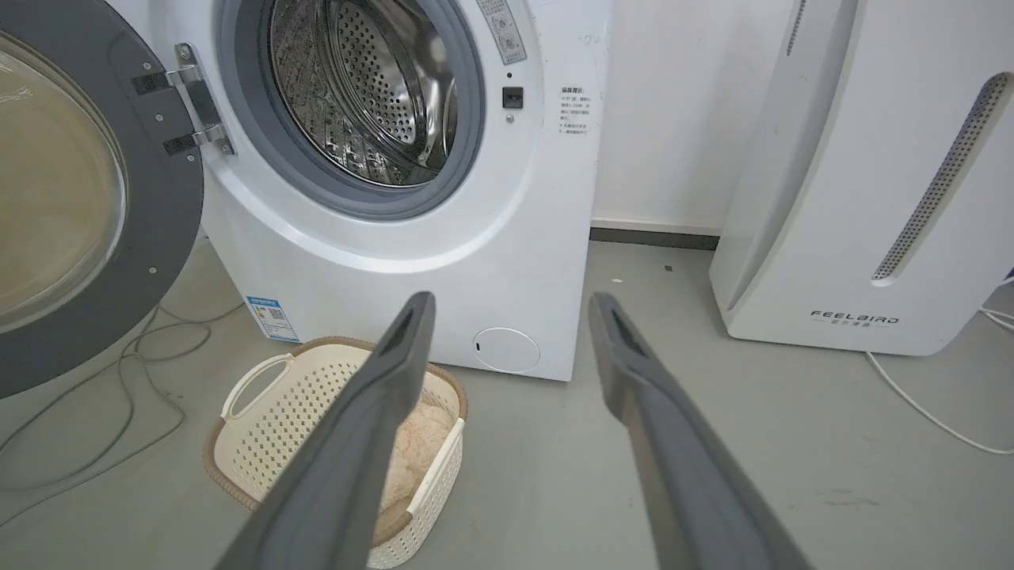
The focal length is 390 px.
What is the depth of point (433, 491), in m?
0.436
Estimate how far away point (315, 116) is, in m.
0.636
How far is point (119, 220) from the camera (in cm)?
43.6
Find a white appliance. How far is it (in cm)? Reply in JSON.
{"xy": [389, 149], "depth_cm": 82.8}
